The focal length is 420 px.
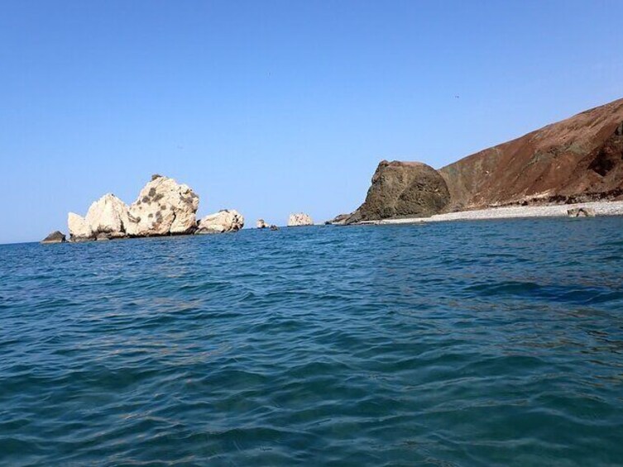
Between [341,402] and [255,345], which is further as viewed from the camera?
[255,345]

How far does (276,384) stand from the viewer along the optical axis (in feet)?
19.9

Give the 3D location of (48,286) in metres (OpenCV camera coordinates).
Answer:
(-12.35, 2.49, 19.34)

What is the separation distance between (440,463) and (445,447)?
300 millimetres

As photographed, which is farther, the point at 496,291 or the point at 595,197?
the point at 595,197

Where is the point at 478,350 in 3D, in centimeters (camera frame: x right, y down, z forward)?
(269, 188, 689)

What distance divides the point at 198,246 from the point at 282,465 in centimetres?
4148

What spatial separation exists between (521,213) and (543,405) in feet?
182

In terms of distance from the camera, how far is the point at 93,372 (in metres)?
7.05

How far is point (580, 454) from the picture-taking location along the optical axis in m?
3.95

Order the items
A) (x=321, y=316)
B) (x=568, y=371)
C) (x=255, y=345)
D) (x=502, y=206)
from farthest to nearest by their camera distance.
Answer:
(x=502, y=206)
(x=321, y=316)
(x=255, y=345)
(x=568, y=371)

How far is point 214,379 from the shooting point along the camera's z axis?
638 centimetres

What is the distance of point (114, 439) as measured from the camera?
4.67 meters

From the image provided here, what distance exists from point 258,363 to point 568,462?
4526mm

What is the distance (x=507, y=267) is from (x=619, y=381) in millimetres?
10635

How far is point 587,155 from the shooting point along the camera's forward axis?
238 ft

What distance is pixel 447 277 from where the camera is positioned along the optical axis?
14.4m

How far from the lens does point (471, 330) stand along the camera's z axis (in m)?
8.08

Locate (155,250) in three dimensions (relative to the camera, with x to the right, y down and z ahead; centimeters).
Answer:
(-1555, 167, 4154)

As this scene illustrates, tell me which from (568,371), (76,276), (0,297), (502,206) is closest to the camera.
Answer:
(568,371)

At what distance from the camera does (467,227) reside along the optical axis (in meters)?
43.2

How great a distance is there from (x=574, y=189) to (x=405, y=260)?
57.9m

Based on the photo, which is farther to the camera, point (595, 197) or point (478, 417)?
point (595, 197)
